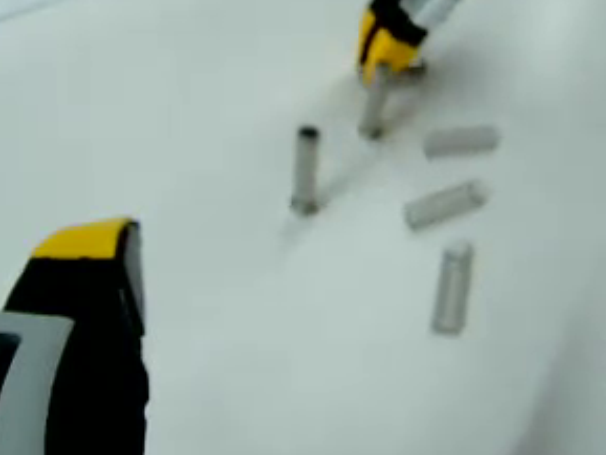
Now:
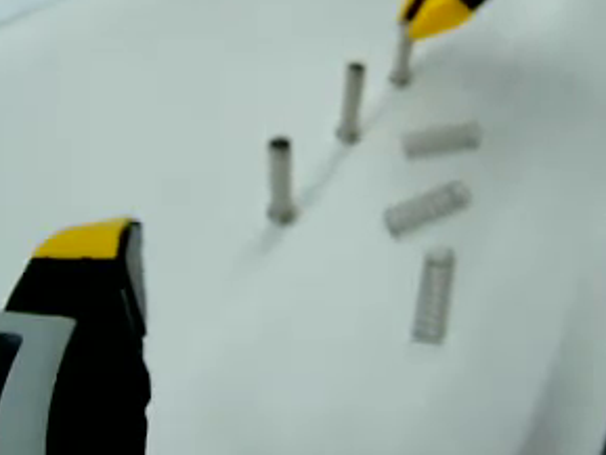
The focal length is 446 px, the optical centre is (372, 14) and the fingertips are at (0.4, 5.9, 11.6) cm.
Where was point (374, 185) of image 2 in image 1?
[395, 181]
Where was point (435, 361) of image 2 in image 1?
[450, 354]
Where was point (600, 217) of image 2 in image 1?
out of view
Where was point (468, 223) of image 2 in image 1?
[486, 220]
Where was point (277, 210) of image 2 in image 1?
[301, 201]
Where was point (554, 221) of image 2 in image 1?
[568, 221]
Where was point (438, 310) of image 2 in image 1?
[456, 304]
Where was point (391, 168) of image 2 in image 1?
[411, 166]
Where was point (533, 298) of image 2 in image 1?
[547, 295]
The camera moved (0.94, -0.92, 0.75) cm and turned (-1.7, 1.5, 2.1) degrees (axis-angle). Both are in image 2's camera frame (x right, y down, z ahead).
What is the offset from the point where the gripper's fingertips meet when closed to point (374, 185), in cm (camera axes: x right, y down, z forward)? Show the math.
Same point in image 1: (395, 181)
Lens distortion: small
With the camera's turn undone = (395, 181) rotated by (1.7, -1.5, -2.1) degrees = (389, 165)
Parallax in y = 165 - 185 = -20 px
Pixels from centre = 165 - 14 = 151 px
Depth = (focal length * move down - pixels from centre * move ahead) / parallax = (446 * (-0.92) - 151 * 0.75) / (-20) = (-410.32 - 113.25) / (-20) = -523.57 / (-20) = 26.2 cm
Right of the camera ≈ 0.1 cm
Down from the camera ≈ 10.6 cm
Offset = (right, down, depth) - fingertips = (0.1, 10.6, 26.2) - (0.4, 5.9, 11.6) = (-0.3, 4.7, 14.6) cm
If I closed now, would that point be between the fingertips? no
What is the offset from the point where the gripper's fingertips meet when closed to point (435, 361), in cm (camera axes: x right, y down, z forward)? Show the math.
Same point in image 1: (450, 354)
Lens distortion: too large to triangulate
Depth ≈ 15.8 cm
Right of the camera ≈ 2.9 cm
Down from the camera ≈ 16.1 cm
Offset = (right, down, depth) - fingertips = (2.9, 16.1, 15.8) - (0.4, 5.9, 11.6) = (2.5, 10.2, 4.2) cm
If I closed now, would that point be between the fingertips? no
